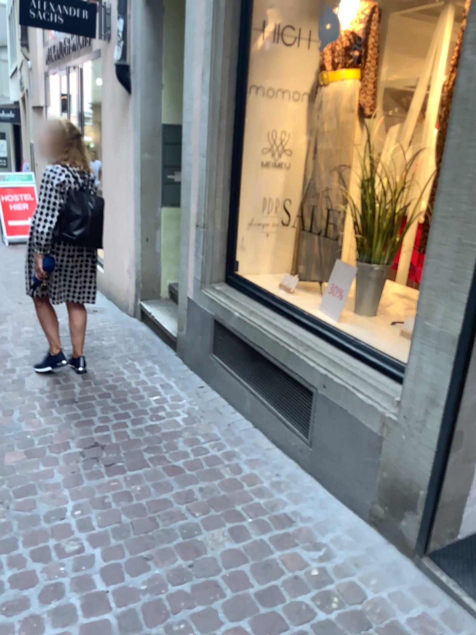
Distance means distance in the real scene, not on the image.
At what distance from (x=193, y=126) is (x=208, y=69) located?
1.09ft

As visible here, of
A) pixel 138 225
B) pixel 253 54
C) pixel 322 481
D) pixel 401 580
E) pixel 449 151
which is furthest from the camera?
pixel 138 225

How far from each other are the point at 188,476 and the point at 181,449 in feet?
0.85

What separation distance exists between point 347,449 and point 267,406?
0.67 metres

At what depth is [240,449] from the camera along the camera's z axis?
8.74ft

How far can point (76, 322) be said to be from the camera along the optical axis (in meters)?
3.49

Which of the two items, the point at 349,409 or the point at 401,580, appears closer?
the point at 401,580

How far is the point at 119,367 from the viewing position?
3.68 metres

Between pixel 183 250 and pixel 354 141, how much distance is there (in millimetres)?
1439

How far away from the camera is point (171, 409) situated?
3090 millimetres

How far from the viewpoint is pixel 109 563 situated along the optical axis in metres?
1.86

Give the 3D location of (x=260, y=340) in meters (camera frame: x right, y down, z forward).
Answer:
(0.12, 0.16, 2.79)

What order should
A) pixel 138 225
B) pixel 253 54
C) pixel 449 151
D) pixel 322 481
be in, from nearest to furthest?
pixel 449 151
pixel 322 481
pixel 253 54
pixel 138 225

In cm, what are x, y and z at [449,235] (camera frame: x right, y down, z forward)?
(65, -23, 160)

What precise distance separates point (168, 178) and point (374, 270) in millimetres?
2445

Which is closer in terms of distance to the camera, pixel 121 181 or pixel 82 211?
pixel 82 211

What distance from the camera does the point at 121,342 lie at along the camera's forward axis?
164 inches

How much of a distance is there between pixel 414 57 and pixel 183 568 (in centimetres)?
378

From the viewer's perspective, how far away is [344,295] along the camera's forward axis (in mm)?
3092

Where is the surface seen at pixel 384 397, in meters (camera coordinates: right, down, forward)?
(0.57, 0.33, 2.00)

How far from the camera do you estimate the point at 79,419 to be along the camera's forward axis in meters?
2.92

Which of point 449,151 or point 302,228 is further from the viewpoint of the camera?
point 302,228

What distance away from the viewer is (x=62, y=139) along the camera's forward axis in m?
3.13
